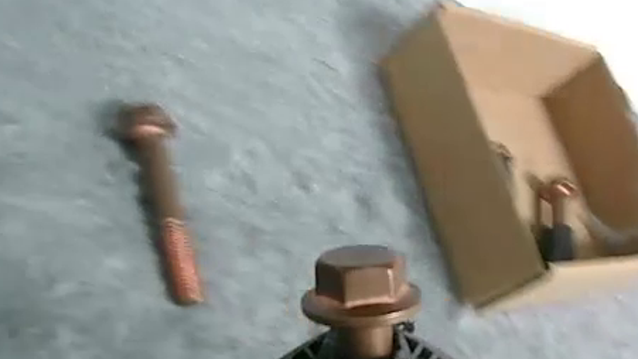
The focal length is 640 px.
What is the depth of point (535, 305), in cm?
34.5
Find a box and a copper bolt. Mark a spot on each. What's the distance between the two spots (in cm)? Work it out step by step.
Box: pixel (480, 65), depth ≈ 38.7 cm
Copper bolt: pixel (147, 125), depth ≈ 23.6 cm
Offset across the image ≈ 15.9 cm
Depth offset = 38.7 - 23.6 = 15.1 cm
Distance = √(offset across the image² + depth offset²) = √(15.9² + 15.1²) = 21.9 cm
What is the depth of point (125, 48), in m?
0.262
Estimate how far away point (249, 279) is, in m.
0.246
